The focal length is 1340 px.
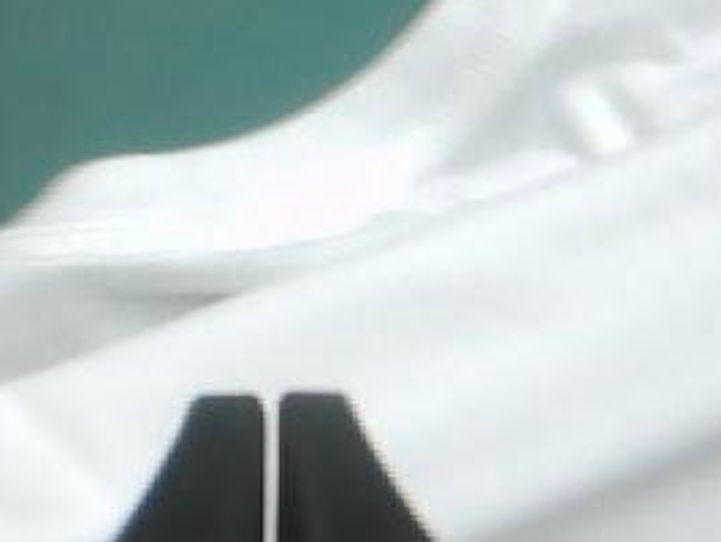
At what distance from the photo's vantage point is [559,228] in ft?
0.952

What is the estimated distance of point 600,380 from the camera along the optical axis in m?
0.280

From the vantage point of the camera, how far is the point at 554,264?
0.287m

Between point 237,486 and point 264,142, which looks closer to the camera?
point 237,486

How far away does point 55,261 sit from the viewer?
27.5cm

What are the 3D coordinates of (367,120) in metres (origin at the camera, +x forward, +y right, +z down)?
(0.303, 0.002, -0.034)

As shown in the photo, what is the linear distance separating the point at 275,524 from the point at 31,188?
197 mm

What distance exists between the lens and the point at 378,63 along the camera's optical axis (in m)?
0.309

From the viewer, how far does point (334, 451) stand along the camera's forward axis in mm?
105

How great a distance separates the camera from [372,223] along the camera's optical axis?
292 mm

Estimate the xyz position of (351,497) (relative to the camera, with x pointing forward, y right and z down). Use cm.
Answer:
(9.8, -0.1, 1.6)

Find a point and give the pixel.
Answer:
[272,415]

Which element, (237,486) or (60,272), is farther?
(60,272)

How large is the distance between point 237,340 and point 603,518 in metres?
0.081

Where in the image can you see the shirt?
(714, 315)

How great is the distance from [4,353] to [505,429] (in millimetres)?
102

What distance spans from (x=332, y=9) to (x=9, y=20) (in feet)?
0.245

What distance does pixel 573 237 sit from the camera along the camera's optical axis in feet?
0.951
